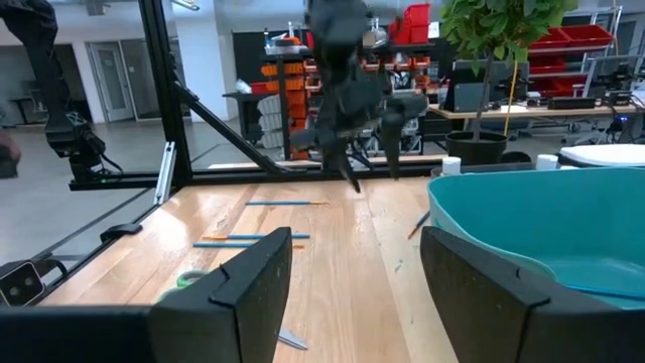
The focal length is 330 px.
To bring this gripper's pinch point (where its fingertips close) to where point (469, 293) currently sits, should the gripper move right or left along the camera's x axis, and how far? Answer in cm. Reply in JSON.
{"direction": "right", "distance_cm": 2.4}

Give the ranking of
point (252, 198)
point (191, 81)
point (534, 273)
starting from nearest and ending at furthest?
1. point (534, 273)
2. point (252, 198)
3. point (191, 81)

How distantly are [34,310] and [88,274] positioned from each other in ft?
1.633

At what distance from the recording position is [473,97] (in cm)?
216.7

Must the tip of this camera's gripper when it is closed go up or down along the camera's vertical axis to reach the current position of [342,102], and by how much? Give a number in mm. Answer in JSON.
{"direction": "up", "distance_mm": 111}

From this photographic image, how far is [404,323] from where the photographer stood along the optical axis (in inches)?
12.85

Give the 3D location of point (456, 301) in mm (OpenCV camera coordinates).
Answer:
(34, 30, 84)

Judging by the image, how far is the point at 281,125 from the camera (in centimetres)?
279.4

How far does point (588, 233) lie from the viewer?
1.232 feet

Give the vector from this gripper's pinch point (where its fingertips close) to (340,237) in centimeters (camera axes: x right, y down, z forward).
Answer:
(1.4, 6.3, 38.6)

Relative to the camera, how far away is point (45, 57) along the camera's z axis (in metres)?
0.637

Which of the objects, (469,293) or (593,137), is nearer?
(469,293)

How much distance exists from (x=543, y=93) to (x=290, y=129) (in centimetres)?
289.8

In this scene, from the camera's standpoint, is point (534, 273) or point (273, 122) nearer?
point (534, 273)

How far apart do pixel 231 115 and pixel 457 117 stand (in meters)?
3.713

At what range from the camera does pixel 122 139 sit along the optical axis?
4036mm

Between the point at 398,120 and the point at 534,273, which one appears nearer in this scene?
the point at 534,273

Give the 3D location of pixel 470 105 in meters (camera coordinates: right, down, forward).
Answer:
(0.982, -0.525, 2.183)

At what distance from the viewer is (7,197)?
10.307 ft

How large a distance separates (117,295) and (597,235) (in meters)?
0.567

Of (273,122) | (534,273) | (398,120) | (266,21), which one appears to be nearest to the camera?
(534,273)

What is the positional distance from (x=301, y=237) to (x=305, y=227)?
0.034 meters

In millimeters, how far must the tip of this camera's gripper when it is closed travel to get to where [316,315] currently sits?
263

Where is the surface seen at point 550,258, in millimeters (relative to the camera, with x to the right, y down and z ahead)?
(271, 89, 387)

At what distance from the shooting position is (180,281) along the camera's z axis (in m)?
0.396

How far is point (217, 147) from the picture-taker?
3.582 metres

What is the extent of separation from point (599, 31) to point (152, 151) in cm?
495.0
